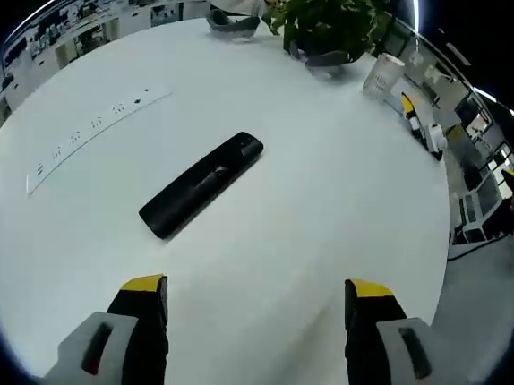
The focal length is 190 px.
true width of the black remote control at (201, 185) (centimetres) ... 4.0
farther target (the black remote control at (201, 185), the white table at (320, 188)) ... white table
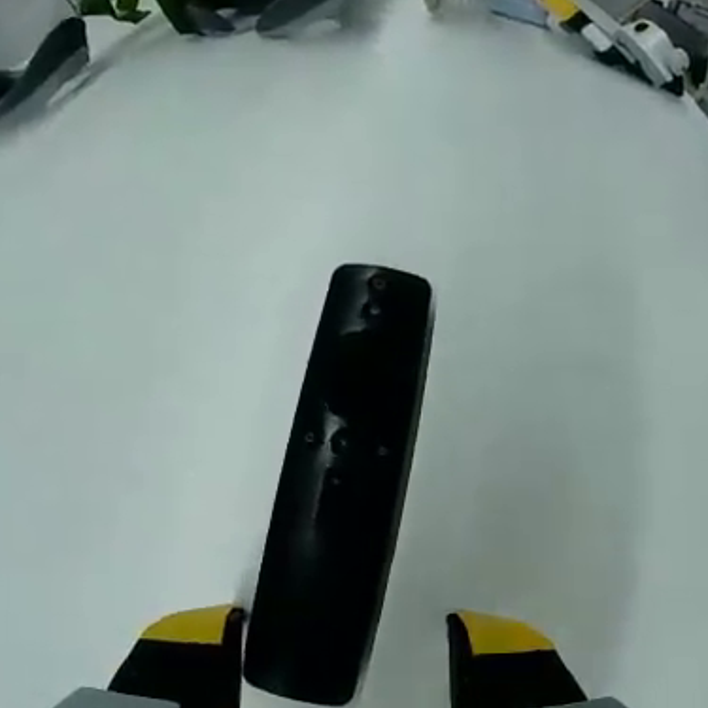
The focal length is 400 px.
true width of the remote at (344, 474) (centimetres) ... 3.9
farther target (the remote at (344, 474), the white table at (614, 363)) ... white table
